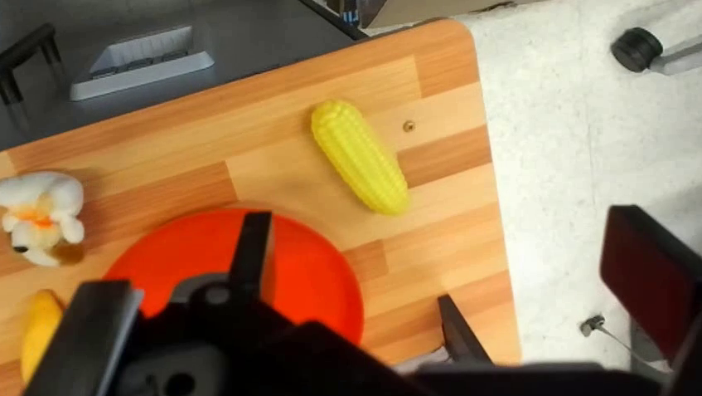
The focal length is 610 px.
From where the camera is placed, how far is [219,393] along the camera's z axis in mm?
117

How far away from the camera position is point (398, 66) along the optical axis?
378mm

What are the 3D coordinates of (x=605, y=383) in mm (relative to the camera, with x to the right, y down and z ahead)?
(39, 28, 97)

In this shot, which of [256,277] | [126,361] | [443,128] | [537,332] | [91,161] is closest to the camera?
[126,361]

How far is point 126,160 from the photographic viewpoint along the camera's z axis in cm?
36.5

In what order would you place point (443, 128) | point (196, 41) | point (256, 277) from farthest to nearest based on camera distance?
point (196, 41)
point (443, 128)
point (256, 277)

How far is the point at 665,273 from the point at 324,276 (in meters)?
0.29

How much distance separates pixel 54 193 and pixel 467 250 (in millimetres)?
274

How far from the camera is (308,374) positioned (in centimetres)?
8.8

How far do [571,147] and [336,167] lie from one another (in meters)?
0.77

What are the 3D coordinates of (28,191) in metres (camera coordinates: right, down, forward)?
(-0.178, -0.004, 0.331)

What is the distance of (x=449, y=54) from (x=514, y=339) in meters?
0.23

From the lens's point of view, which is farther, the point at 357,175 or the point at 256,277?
the point at 357,175

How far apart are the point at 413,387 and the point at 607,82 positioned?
3.450 feet

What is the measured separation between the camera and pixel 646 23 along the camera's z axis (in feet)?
3.31

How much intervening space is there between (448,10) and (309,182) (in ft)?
1.24

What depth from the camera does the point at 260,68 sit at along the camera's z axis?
1.218 ft

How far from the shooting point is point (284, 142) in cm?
38.2

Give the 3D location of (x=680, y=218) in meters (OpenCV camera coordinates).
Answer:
(0.619, 0.038, 1.161)

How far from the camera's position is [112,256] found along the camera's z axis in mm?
388

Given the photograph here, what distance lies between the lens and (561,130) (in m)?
1.03

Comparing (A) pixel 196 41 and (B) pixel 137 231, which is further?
(A) pixel 196 41

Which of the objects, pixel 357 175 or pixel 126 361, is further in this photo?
pixel 357 175
